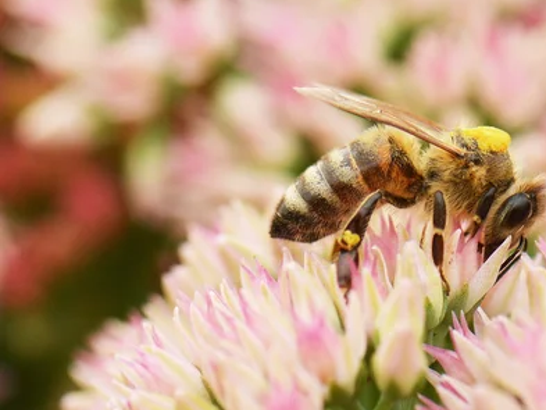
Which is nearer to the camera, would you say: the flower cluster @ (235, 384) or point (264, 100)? The flower cluster @ (235, 384)
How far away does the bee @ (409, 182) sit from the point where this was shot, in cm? 11.7 centimetres
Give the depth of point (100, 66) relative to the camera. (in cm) 14.3 centimetres
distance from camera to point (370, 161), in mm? 116 millimetres
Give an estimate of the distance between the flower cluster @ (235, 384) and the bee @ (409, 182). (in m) 0.023 metres
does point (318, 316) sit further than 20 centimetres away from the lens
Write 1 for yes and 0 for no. 0
